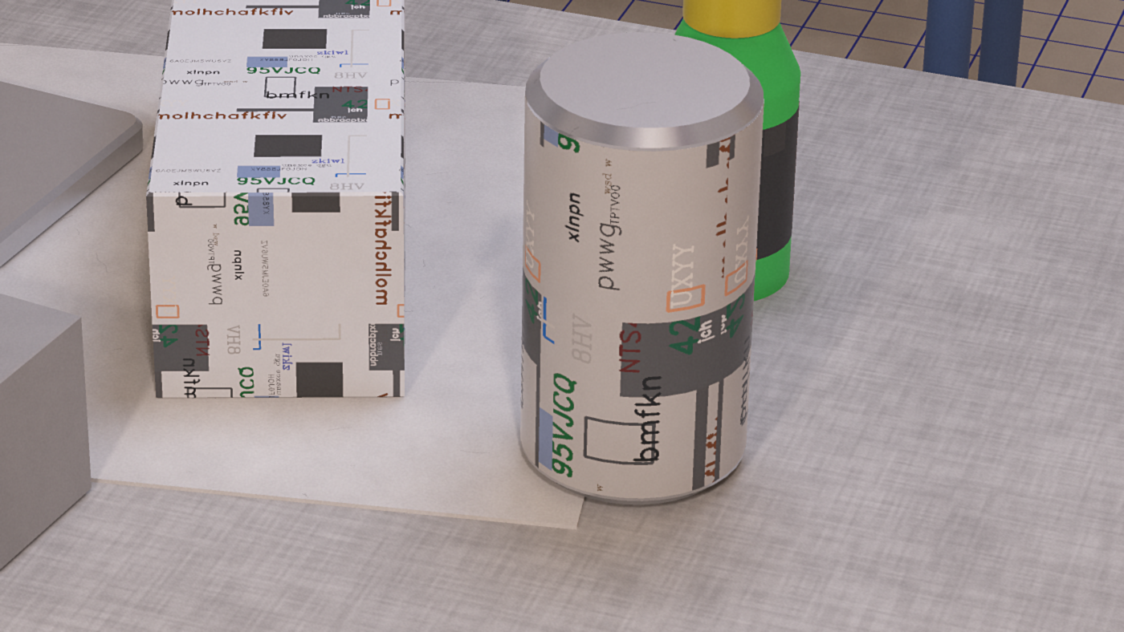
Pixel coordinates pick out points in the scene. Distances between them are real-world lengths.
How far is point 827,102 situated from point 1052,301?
14.8 centimetres

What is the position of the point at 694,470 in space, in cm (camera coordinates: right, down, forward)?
(3.8, 4.4, 102.1)

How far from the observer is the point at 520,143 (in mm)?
1213

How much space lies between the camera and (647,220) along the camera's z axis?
97.4cm

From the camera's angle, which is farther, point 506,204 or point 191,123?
point 506,204

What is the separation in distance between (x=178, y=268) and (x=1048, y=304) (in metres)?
0.278

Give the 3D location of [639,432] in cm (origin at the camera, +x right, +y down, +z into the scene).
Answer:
(2.2, 3.3, 100.9)

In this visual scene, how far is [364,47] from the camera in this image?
3.666 feet

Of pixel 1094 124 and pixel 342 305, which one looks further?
pixel 1094 124

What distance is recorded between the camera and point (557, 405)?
1015 mm

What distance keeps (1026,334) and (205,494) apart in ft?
0.869

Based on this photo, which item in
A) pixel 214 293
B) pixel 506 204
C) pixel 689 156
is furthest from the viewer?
pixel 506 204

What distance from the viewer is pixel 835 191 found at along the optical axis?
119.1 cm

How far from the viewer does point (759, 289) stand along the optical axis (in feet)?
3.699

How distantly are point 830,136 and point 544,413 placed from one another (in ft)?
0.796

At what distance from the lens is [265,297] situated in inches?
41.48

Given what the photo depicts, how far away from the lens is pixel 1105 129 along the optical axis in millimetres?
1233
